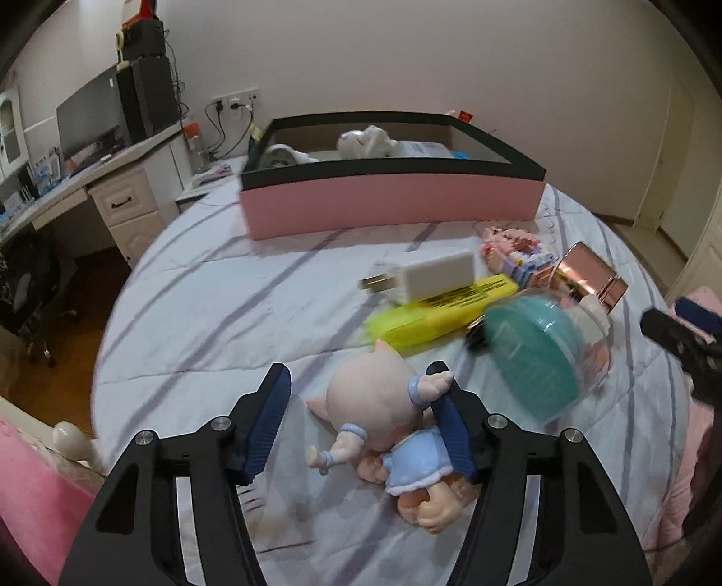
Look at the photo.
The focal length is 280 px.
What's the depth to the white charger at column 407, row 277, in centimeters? 13.9 cm.
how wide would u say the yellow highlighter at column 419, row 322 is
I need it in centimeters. 2.1 cm.
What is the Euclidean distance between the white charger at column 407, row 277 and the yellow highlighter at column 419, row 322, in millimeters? 24 mm.
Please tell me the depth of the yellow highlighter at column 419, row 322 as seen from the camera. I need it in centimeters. 13.9 cm.
